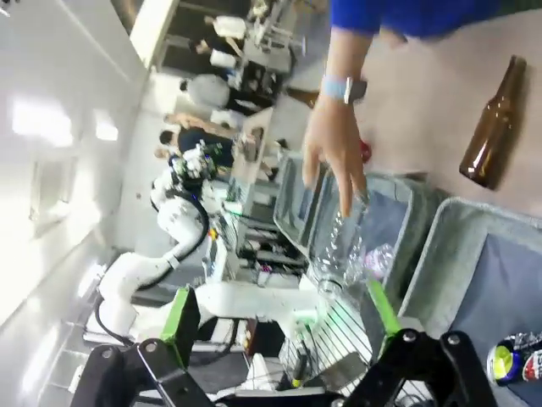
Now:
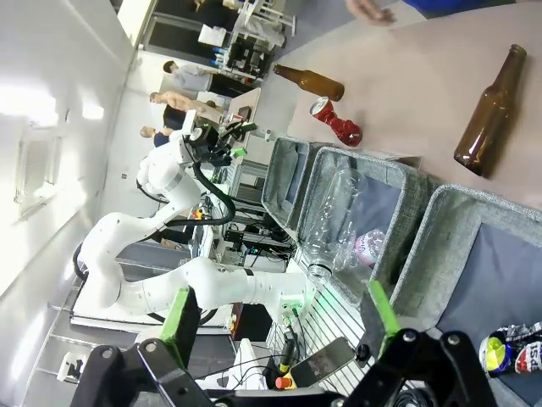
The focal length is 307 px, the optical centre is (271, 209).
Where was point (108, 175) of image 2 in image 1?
[123, 195]
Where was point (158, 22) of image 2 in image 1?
[171, 45]
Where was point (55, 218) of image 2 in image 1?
[69, 236]
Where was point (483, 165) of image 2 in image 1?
[488, 177]
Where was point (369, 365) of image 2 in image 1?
hidden
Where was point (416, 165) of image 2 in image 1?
[423, 180]
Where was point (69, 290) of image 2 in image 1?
[82, 307]
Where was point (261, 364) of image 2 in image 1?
[274, 379]
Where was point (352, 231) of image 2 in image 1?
[362, 246]
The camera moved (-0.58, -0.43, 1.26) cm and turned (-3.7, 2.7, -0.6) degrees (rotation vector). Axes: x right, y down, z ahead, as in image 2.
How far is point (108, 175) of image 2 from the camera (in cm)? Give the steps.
Match in image 1: (123, 195)
Lens distortion: too large to triangulate
Depth ~ 501.9 cm
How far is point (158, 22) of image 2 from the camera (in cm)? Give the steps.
Match in image 1: (171, 45)
Lens distortion: too large to triangulate
Depth ~ 462.7 cm
